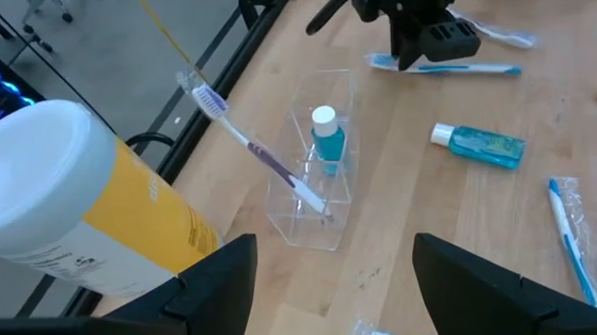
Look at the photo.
What lateral offset separates the purple-white toothbrush at (256, 150) from the gripper's fingertips? [cm] -> 5.2 to the left
How far ahead of your fingertips is the small blue tube at (327, 149), counting only the way the gripper faces? [cm] Number only. -> 25.2
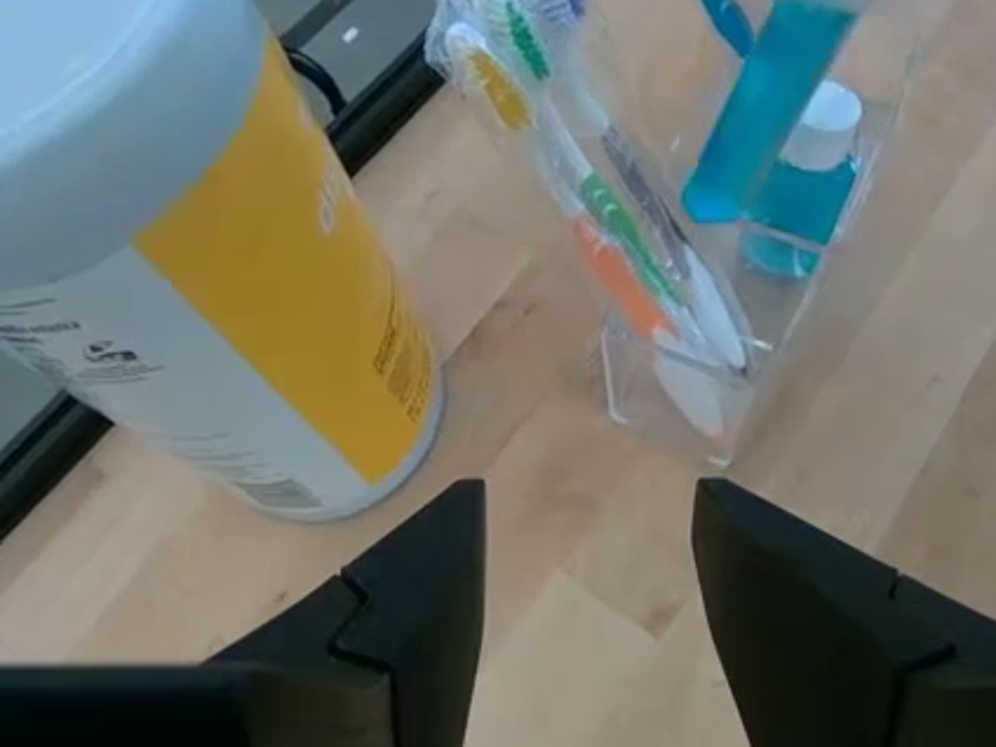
What lateral offset separates the yellow canister at (184, 250) from the gripper's fingertips? [cm] -> 8.2 to the left
How far ahead of your fingertips is the yellow canister at (184, 250), counting only the way the gripper faces? [cm] Number only. -> 6.7
